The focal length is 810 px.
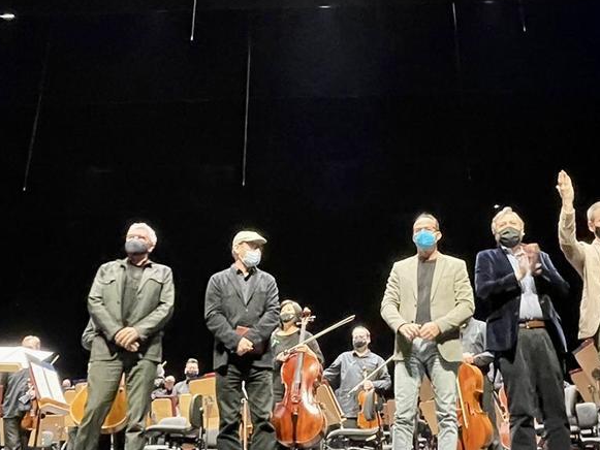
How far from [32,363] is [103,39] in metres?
4.39

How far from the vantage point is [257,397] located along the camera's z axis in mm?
4385

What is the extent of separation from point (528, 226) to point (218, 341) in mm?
6965

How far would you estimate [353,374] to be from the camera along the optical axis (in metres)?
7.47

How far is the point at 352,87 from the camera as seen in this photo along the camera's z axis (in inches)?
354

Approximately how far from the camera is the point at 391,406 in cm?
741

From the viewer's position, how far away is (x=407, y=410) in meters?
4.46

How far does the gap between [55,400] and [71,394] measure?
8.33ft

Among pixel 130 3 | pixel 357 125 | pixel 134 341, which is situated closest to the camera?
pixel 134 341

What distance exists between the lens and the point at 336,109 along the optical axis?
9.30 meters

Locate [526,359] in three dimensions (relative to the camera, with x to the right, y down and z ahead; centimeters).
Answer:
(114, 68, 426)

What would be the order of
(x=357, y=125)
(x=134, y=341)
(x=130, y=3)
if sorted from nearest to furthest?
(x=134, y=341) < (x=130, y=3) < (x=357, y=125)

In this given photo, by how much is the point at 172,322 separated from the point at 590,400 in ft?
19.7

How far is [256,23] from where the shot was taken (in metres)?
8.04

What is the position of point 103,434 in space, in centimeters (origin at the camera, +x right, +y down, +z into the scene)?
(-115, 122, 467)

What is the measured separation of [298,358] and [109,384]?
1.06 meters

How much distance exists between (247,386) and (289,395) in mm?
310

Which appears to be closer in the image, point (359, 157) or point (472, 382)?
point (472, 382)

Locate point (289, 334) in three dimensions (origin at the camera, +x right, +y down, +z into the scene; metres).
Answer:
(-0.09, 0.88, 6.51)

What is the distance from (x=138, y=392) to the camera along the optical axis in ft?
14.2

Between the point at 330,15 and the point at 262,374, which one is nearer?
the point at 262,374

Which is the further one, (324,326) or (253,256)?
(324,326)

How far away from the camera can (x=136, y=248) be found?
177 inches
